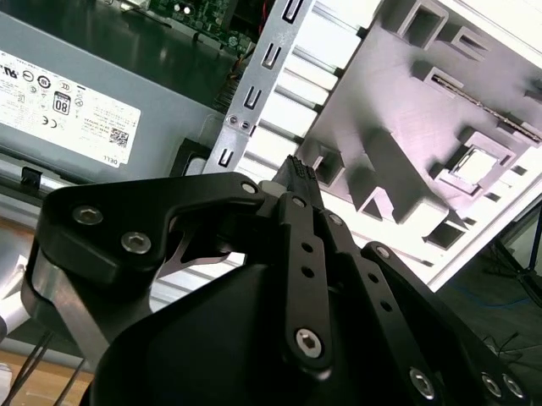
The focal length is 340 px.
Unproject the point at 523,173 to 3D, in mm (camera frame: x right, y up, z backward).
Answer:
(292, 31, -382)

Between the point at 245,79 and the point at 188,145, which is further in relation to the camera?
the point at 188,145

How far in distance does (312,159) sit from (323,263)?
257 mm

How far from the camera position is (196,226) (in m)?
0.108

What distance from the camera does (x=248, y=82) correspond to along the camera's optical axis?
0.543ft

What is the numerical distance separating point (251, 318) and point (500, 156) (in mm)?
383

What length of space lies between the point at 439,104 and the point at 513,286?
177.6 cm

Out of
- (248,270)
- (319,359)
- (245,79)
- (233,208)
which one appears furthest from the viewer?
(245,79)

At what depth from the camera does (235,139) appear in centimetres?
18.2

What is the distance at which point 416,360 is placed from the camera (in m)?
0.070

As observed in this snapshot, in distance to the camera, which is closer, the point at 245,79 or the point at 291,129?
the point at 245,79

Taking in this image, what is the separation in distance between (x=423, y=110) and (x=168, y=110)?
0.864ft

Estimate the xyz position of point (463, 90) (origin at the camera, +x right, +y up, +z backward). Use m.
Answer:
(0.189, 0.108, -0.323)

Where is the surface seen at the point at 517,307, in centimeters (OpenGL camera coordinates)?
(130.2, -56.2, -174.8)

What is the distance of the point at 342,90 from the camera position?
332mm

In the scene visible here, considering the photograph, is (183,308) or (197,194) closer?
(183,308)

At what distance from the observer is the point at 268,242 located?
0.112 meters

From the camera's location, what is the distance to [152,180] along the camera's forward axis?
97mm

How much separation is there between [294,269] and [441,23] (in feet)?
0.894

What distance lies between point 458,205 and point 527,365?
2.359 metres

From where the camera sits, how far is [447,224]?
39.2cm

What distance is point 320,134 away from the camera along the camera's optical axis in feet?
1.172

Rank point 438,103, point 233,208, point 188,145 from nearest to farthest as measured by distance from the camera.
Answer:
point 233,208 → point 188,145 → point 438,103
